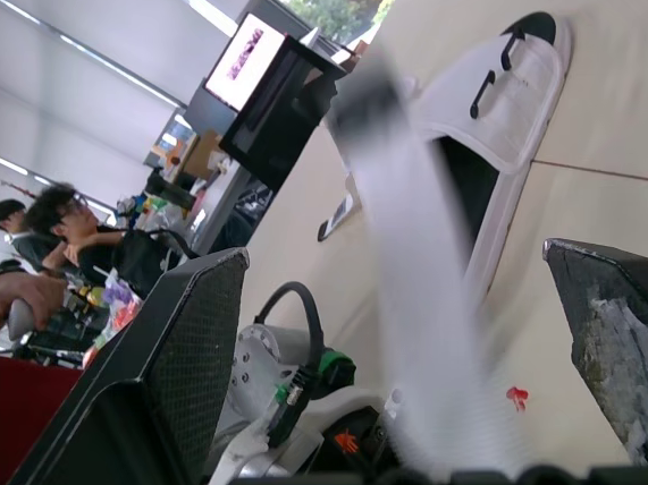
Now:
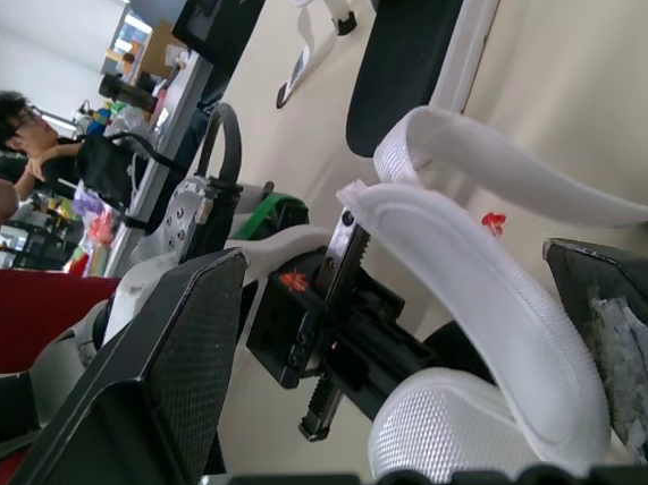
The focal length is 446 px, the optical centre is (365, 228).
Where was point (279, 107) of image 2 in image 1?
[320, 240]
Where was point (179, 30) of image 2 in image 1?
[226, 142]
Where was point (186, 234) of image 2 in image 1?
[253, 382]
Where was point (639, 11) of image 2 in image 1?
[632, 237]
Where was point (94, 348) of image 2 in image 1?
hidden
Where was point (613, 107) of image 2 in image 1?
hidden
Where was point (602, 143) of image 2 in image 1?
hidden
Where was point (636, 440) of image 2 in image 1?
on the gripper
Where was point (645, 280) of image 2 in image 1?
on the gripper
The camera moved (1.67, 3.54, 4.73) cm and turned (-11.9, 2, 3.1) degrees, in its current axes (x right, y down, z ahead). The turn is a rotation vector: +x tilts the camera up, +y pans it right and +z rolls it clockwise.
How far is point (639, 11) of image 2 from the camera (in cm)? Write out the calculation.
Same point in image 1: (632, 237)
Lens distortion: small
Corrected for the turn = (632, 237) rotated by (11.9, -2, -3.1) degrees = (614, 130)
Parallax in y = 130 − 11 = 119 px
Pixels from centre = 130 − 228 = -98 px
Depth = (focal length × move down − pixels from centre × move ahead) ÷ parallax = (446 × 3.54 − (-98) × 4.73) ÷ 119 = (1578.84 − (-463.54)) ÷ 119 = 2042.38 ÷ 119 = 17.2 cm
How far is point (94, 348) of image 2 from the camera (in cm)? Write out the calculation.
Same point in image 1: hidden, so can't triangulate
Depth ≈ 28.3 cm
